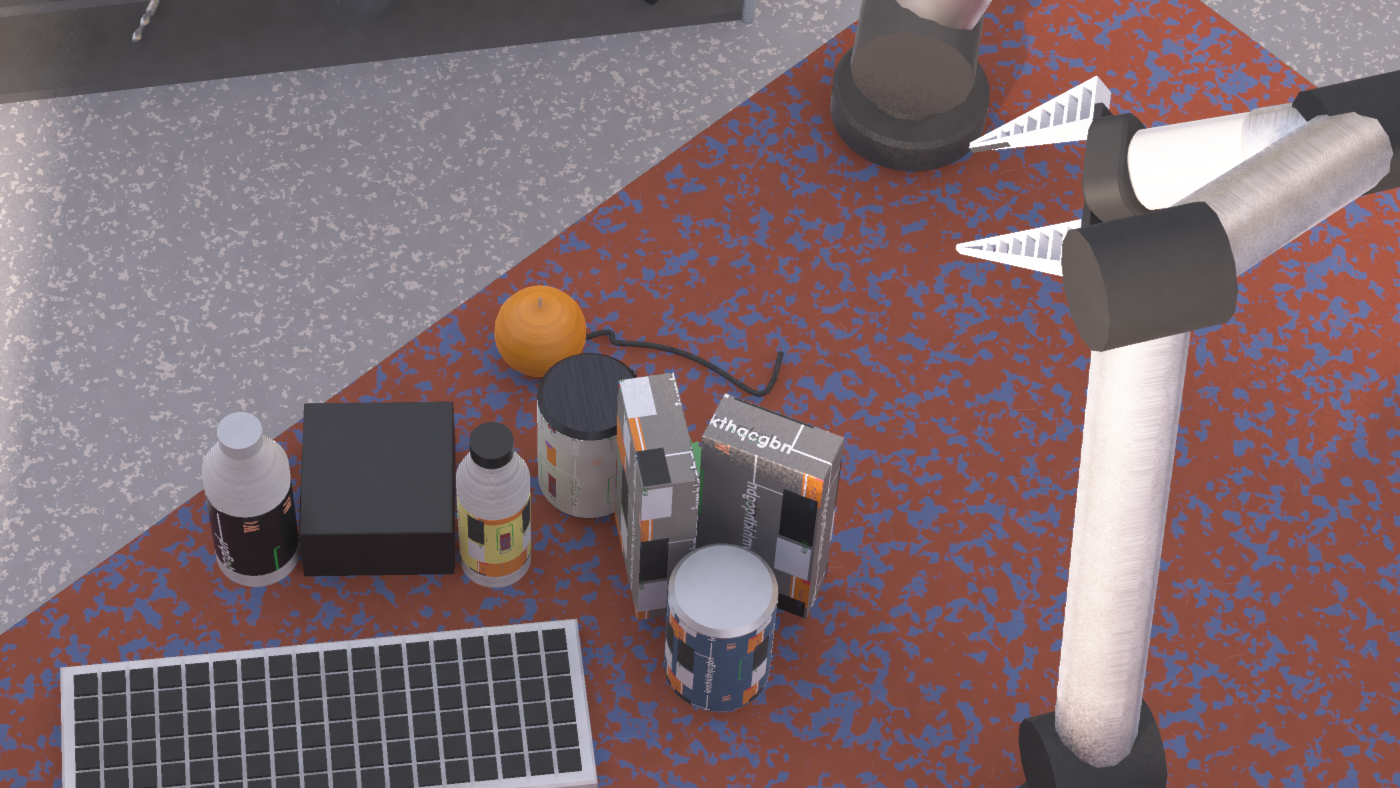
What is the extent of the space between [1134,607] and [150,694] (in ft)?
2.283

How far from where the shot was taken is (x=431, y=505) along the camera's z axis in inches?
85.03

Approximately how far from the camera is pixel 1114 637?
1855 millimetres

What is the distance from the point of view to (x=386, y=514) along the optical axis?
215.4cm

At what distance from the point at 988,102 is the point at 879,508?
374 mm

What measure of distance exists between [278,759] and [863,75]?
689 mm

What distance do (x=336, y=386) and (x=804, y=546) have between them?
1131 millimetres

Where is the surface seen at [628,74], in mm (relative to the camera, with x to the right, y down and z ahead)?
(-79, -352, 3395)

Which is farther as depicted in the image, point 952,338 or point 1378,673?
point 952,338

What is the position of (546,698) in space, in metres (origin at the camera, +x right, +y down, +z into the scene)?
(-0.106, 0.210, 2.124)

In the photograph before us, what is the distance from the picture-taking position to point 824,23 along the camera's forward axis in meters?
3.447

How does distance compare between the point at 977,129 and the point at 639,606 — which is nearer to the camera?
the point at 639,606

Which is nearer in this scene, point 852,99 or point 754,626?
point 754,626

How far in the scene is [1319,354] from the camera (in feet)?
7.652

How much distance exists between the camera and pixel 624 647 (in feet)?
7.105

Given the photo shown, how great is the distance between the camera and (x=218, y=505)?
2.105 m

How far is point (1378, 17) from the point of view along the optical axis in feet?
11.425

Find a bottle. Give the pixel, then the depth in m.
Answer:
(250,503), 2.095 m
